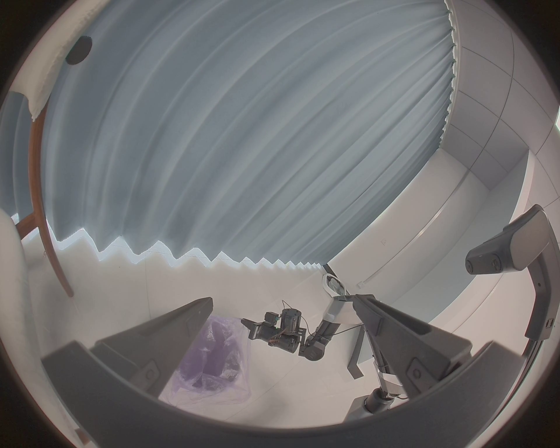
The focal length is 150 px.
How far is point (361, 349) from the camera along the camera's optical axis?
40.85 inches

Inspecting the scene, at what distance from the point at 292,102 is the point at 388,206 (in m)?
2.050

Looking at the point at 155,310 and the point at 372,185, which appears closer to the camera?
the point at 155,310

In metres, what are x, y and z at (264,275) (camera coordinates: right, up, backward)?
(-0.124, -0.397, -1.135)

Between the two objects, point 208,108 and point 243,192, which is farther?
point 243,192

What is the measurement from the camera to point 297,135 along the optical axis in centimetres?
57.2

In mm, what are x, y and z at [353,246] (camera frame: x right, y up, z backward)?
(1074, -328, -2068)

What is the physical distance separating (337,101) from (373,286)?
7.149ft

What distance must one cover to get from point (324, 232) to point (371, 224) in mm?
1136

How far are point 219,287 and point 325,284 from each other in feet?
4.596

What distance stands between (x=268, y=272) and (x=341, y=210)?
773 mm

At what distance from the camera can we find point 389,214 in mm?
1830

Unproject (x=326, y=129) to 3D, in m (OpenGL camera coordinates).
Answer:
(0.201, 0.413, -0.578)

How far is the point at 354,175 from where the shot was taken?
35.20 inches

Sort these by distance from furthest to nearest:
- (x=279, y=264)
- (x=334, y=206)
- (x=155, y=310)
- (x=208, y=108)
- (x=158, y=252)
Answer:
1. (x=279, y=264)
2. (x=334, y=206)
3. (x=158, y=252)
4. (x=155, y=310)
5. (x=208, y=108)

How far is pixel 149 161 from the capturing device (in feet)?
1.218

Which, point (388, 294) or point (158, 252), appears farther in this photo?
point (388, 294)

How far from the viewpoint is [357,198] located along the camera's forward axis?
113.9 centimetres

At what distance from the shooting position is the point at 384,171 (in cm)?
103.9

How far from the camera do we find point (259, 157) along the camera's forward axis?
575 mm

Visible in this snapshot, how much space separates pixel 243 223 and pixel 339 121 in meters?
0.655

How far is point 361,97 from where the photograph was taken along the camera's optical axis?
1.651 ft

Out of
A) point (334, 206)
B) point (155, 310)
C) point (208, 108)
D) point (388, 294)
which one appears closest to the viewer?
point (208, 108)
